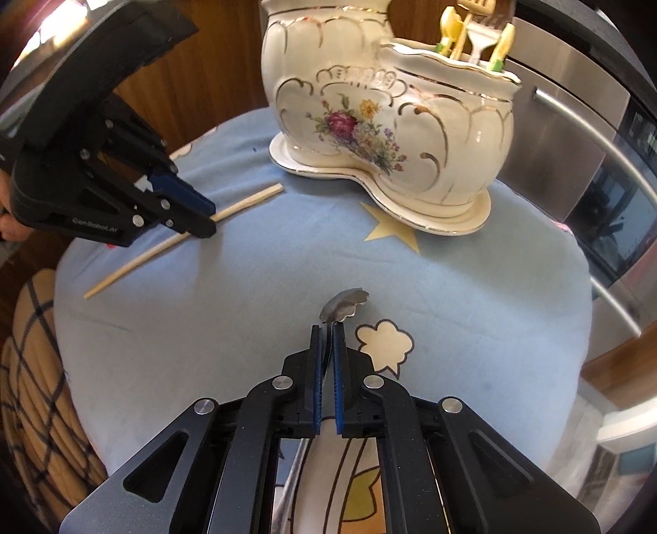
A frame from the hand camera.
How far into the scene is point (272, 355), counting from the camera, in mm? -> 122 millimetres
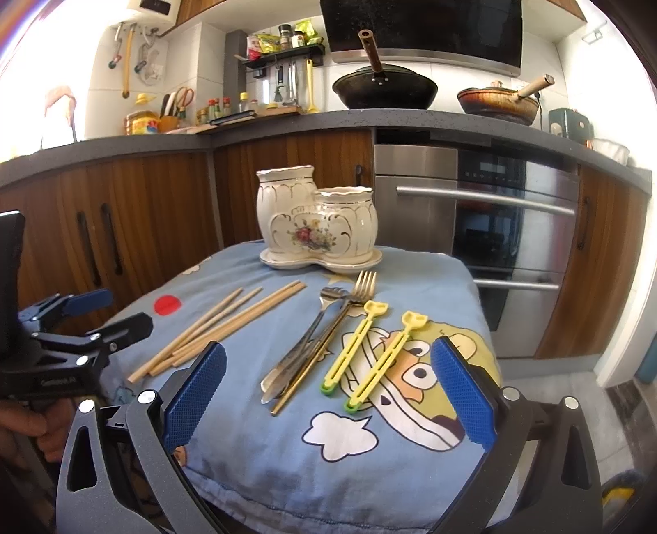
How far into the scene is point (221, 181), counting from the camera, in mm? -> 670 millimetres
